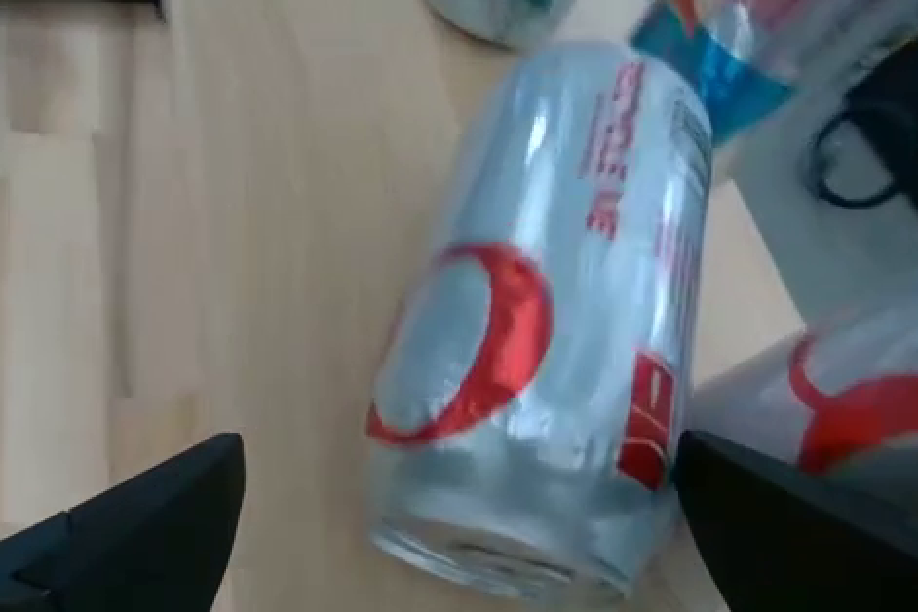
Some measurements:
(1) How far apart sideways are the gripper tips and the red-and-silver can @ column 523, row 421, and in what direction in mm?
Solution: right 9
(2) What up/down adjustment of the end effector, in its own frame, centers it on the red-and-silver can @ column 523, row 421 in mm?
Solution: up 8
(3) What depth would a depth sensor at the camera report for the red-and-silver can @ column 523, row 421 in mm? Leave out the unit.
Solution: 104
